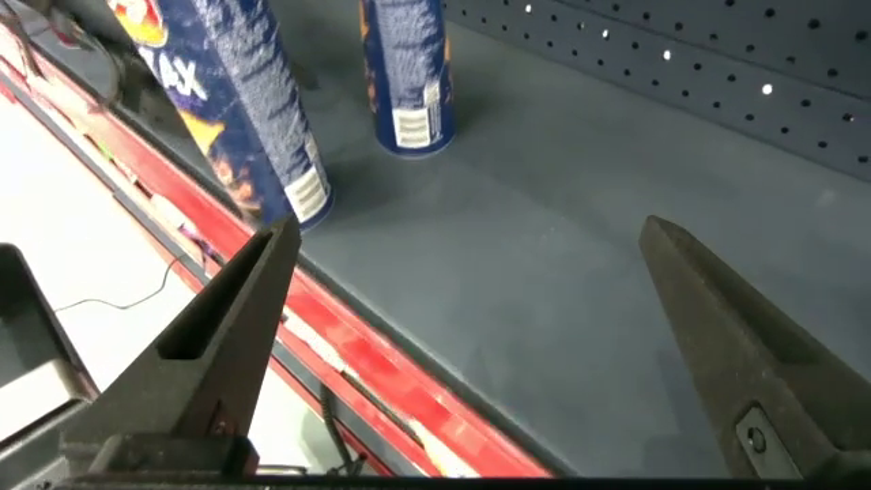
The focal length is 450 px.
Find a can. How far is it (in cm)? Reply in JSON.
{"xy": [207, 41], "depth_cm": 19.0}
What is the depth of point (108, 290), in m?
1.38
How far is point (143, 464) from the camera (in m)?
0.06
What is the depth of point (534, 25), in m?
0.40
